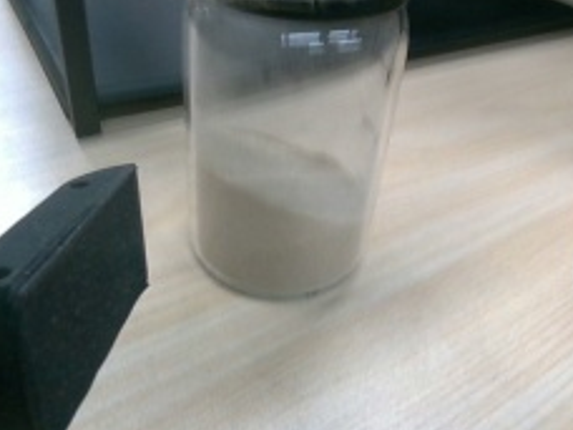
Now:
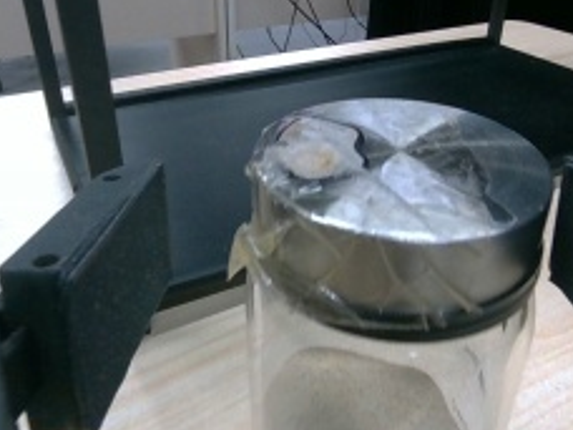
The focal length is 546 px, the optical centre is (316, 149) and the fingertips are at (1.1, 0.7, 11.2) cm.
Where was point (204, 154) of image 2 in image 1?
[159, 11]
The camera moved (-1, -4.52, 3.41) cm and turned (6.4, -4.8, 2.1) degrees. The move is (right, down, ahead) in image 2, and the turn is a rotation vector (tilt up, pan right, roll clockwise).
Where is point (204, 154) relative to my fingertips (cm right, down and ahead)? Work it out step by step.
Match in image 1: (159, 11)
Lens distortion: small
Without the rotation = (159, 11) rotated by (-6.4, 4.8, -2.1) degrees = (207, 81)
Shift in y = 81 - 154 = -73 px
Pixels from centre = 81 - 149 = -68 px
Depth = (focal length × move down - pixels from centre × move ahead) / shift = (546 × (-4.52) - (-68) × 3.41) / (-73) = (-2467.92 - (-231.88)) / (-73) = -2236.04 / (-73) = 30.6 cm
Right of the camera = (x - centre x) × depth / focal length = (204 - 316) × 30.6 / 546 = -6.3 cm
Down from the camera = (y - centre y) × depth / focal length = (154 - 149) × 30.6 / 546 = 0.3 cm
Offset = (right, down, depth) - fingertips = (-6.3, 0.3, 30.6) - (1.1, 0.7, 11.2) = (-7.4, -0.4, 19.4) cm
Between the fingers? no
